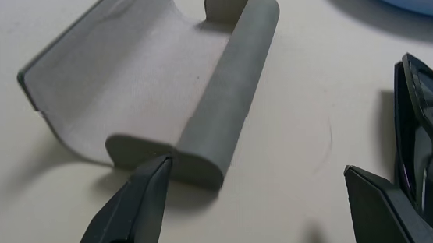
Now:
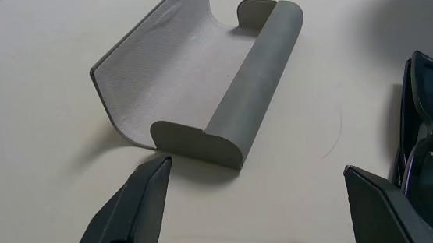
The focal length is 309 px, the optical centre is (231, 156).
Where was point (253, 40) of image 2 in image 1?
[225, 37]
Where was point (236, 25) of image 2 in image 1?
[204, 18]
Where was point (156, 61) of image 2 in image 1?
[110, 60]
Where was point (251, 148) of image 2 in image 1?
[231, 164]
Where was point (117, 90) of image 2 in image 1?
[59, 98]
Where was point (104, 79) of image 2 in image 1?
[41, 85]
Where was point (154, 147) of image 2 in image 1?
[112, 164]
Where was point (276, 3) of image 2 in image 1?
out of view
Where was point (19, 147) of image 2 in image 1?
out of view
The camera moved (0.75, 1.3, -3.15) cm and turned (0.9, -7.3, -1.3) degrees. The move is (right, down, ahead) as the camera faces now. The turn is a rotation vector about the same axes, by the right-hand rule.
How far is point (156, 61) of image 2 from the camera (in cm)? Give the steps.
In image 1: (110, 60)
Lens distortion: small
Without the rotation = (110, 60) rotated by (-0.9, 7.3, 1.3) degrees = (156, 67)
Disparity in y = 67 - 61 = 6 px, too small to triangulate
Estimated depth: about 21.8 cm
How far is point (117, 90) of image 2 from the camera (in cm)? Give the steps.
In image 1: (59, 98)
Lens distortion: small
Without the rotation = (59, 98) rotated by (-0.9, 7.3, 1.3) degrees = (109, 103)
Disparity in y = 103 - 90 = 13 px
Pixels from centre = 103 - 156 = -53 px
Depth = (focal length * move down - pixels from centre * move ahead) / disparity = (309 * 1.3 - (-53) * (-3.15)) / 13 = (401.7 - 166.95) / 13 = 234.75 / 13 = 18.1 cm
